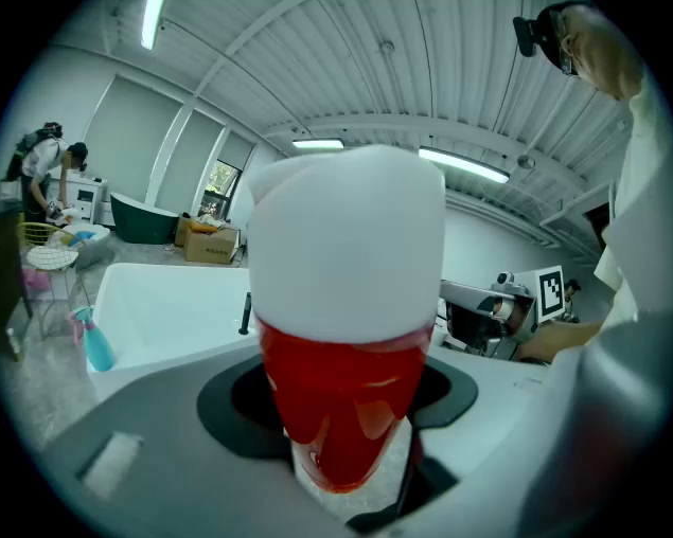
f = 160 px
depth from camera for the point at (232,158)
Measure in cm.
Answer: I'd say 281.0 centimeters.
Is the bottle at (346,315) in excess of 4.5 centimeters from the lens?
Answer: yes
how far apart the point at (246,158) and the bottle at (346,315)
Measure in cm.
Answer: 451.4 centimeters
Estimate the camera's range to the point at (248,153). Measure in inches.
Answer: Somewhere near 119.3 inches.
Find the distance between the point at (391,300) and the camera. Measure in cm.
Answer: It's 9.9 centimeters away.
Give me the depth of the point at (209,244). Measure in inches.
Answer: Looks like 82.9 inches.
